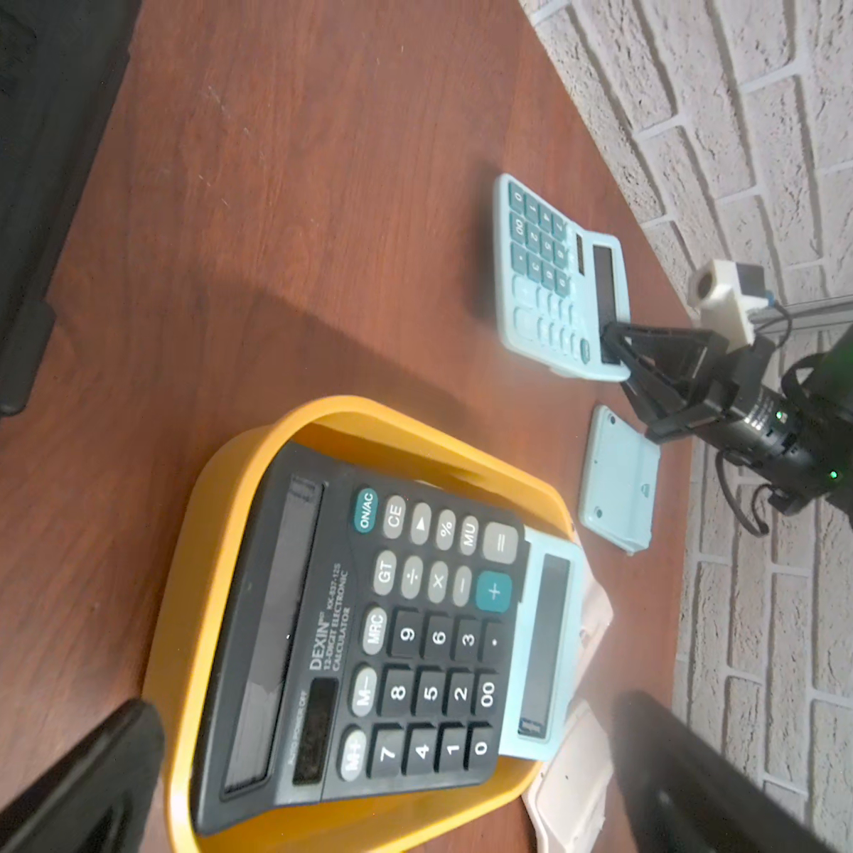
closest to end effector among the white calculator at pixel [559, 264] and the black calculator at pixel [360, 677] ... the black calculator
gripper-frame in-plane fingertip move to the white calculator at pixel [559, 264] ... right by 13.1 cm and up by 3.4 cm
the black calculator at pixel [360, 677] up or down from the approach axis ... down
